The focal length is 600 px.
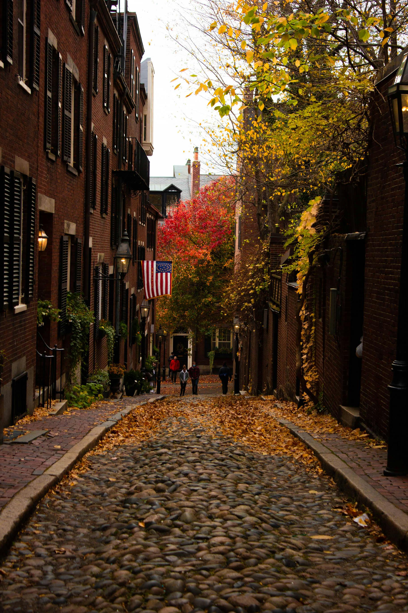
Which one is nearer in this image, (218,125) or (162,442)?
(162,442)

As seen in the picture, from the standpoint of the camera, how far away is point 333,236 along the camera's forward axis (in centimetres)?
1036

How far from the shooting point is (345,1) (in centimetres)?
1046

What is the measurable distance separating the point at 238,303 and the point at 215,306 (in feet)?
52.2

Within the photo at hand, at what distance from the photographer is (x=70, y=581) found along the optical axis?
396cm

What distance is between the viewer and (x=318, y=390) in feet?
38.4

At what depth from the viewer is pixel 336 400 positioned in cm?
986

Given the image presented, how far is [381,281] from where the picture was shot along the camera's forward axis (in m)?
7.56

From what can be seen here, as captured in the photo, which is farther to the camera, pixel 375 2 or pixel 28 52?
pixel 375 2

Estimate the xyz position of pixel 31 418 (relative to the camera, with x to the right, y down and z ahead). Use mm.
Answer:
(-2787, 1806, 9734)

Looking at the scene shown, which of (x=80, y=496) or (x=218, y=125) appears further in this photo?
(x=218, y=125)

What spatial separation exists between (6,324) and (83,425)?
217cm

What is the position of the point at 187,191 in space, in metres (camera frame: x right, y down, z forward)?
(-1.56, -11.19, 58.44)

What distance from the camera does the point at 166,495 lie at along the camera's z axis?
584cm

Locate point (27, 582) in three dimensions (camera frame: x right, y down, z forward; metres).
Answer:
(-1.15, 1.79, 3.91)

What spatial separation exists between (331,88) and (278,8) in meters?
4.45

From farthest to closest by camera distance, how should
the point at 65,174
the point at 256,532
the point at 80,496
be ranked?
the point at 65,174, the point at 80,496, the point at 256,532

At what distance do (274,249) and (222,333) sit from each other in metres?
25.4

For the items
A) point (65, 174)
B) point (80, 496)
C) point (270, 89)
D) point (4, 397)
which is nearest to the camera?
point (80, 496)

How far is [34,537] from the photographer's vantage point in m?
4.73

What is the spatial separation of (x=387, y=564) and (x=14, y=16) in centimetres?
834

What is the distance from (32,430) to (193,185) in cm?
4597

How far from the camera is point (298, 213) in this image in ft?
69.5
